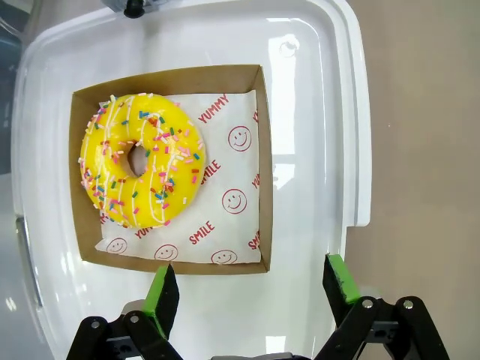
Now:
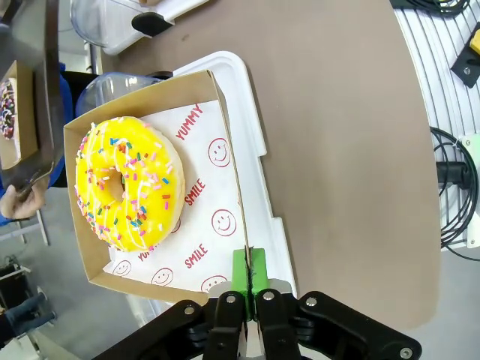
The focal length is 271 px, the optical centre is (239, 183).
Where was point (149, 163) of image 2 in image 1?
moved
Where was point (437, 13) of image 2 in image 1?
out of view
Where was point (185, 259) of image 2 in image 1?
moved
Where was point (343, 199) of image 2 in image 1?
[435, 305]
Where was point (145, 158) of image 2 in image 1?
moved
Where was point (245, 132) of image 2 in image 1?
[319, 162]
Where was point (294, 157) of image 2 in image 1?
[394, 234]
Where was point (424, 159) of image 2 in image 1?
out of view
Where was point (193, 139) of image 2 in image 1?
moved
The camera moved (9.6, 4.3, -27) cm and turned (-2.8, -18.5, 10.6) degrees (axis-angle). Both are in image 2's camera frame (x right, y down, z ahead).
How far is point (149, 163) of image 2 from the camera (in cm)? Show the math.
In image 1: it moved, so can't triangulate
Depth ≈ 15.2 cm
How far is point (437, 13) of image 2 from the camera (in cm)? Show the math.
In image 1: out of view, so can't triangulate
Depth ≈ 36.3 cm
